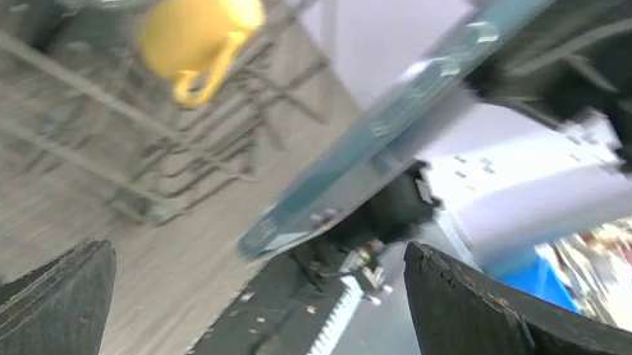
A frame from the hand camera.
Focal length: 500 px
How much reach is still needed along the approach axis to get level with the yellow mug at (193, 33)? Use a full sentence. The gripper's remaining advance to be level with the yellow mug at (193, 33) is 316 mm.
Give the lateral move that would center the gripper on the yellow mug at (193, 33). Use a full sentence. I need to move sideways to line up with the yellow mug at (193, 33), and the move is 63 mm to the left.
